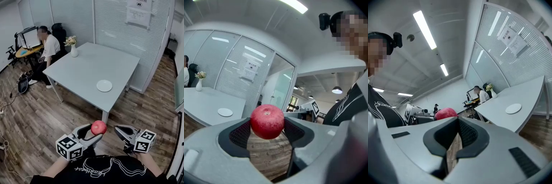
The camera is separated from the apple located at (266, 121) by 0.07 meters.
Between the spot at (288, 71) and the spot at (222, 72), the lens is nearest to the spot at (222, 72).
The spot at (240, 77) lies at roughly 1.13 meters from the camera.
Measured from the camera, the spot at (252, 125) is 0.08 meters away.
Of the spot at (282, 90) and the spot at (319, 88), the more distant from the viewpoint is the spot at (319, 88).
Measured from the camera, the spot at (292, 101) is 4.97 meters away.
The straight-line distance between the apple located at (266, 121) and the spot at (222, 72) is 1.59 meters.
